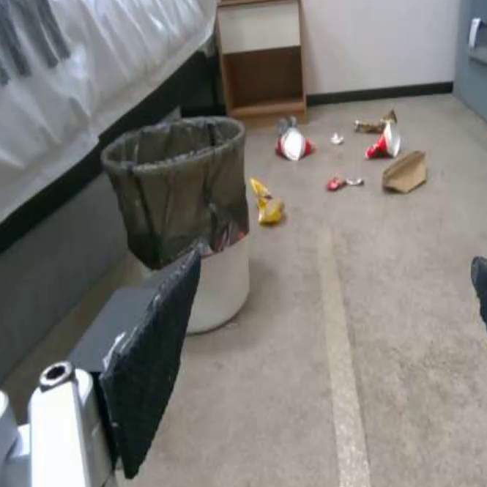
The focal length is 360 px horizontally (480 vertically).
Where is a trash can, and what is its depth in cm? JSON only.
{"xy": [176, 171], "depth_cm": 53.2}
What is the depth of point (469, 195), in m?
1.001
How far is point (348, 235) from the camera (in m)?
0.892
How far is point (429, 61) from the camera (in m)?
1.865
